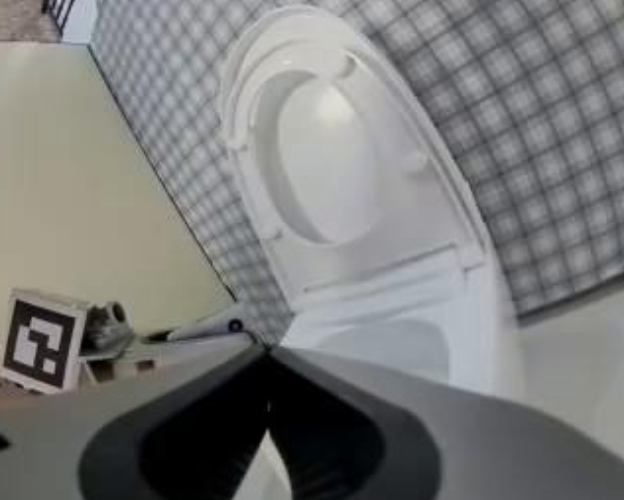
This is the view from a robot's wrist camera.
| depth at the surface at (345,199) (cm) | 54 |
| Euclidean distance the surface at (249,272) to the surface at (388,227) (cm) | 79 |
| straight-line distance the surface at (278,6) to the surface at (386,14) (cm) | 26 |
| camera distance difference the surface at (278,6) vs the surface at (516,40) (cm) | 11 |
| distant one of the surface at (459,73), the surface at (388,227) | surface at (459,73) |
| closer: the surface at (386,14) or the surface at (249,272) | surface at (386,14) |
